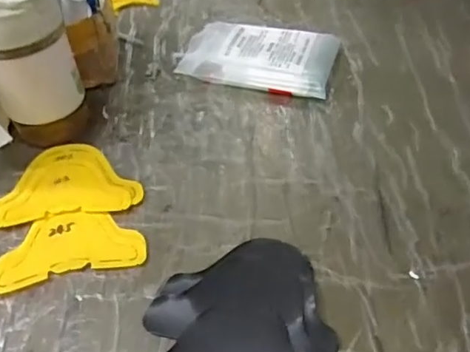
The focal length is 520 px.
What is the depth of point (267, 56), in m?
0.609
